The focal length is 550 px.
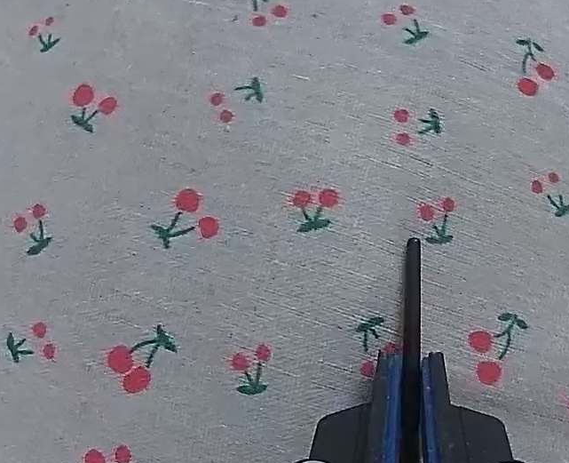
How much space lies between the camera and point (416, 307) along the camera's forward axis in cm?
12.6

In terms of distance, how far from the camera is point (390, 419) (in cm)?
9.4

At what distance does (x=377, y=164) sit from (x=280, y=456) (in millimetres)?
75

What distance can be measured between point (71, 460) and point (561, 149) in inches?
6.02

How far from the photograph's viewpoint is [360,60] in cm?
14.0

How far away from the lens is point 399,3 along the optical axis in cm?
14.3

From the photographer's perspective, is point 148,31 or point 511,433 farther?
point 148,31

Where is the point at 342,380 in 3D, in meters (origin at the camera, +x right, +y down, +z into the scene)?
(0.013, 0.035, 0.125)

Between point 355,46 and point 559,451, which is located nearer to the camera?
point 559,451

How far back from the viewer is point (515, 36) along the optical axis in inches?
5.51

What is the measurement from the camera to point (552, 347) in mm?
123

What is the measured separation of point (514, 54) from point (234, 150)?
8.2cm

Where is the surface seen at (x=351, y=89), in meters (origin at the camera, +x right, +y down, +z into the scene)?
(0.016, -0.037, 0.139)

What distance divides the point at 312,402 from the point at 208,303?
34 mm

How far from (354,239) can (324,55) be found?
5.0cm

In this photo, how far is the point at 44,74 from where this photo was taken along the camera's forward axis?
0.473ft

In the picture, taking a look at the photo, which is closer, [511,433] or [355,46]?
[511,433]

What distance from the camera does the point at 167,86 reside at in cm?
14.1

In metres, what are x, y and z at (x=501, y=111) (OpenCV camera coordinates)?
(0.057, -0.033, 0.136)

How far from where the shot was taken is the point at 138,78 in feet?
0.466

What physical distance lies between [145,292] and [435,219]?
0.074 meters
